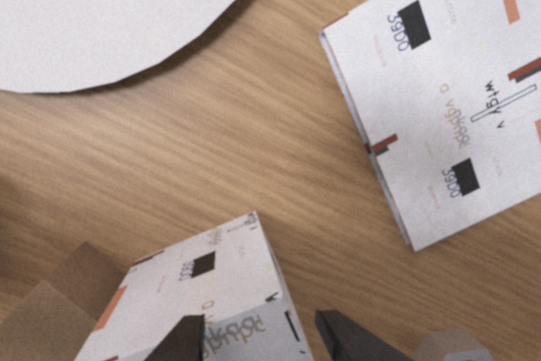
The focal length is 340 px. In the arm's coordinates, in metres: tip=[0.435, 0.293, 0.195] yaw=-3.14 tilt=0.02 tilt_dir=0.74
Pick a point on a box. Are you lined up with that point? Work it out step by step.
Box: pixel (238, 327)
Going straight down, the gripper lands at: (241, 213)
Error right in the image ≈ -0.006 m
Error up in the image ≈ -0.009 m
Image right, in the arm's axes = (cos(yaw), sin(yaw)) = (cos(-3.14), sin(-3.14)) = (-1.000, -0.002)
Image up, in the arm's axes = (-sin(yaw), cos(yaw)) = (0.002, -1.000)
Move = error right × image right + error up × image up = -0.006 × (-1.000, -0.002) + (-0.009) × (0.002, -1.000) = (0.006, 0.009) m
New position = tip + move = (0.435, 0.293) + (0.006, 0.009) = (0.441, 0.302) m
Distance to move = √(0.006² + 0.009²) = 0.011 m
Lined up (within 0.02 m)? 0.011 < 0.02, so yes
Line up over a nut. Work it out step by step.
Nut: pixel (455, 350)
Going straight down, the gripper lands at: (241, 213)
Error right in the image ≈ 0.123 m
Error up in the image ≈ -0.081 m
Image right, in the arm's axes = (cos(yaw), sin(yaw)) = (cos(-3.14), sin(-3.14)) = (-1.000, -0.002)
Image up, in the arm's axes = (-sin(yaw), cos(yaw)) = (0.002, -1.000)
Move = error right × image right + error up × image up = 0.123 × (-1.000, -0.002) + (-0.081) × (0.002, -1.000) = (-0.123, 0.081) m
New position = tip + move = (0.435, 0.293) + (-0.123, 0.081) = (0.312, 0.374) m
Distance to move = √((-0.123)² + 0.081²) = 0.147 m
Lined up already (within 0.02 m)? 0.147 ≥ 0.02, so no
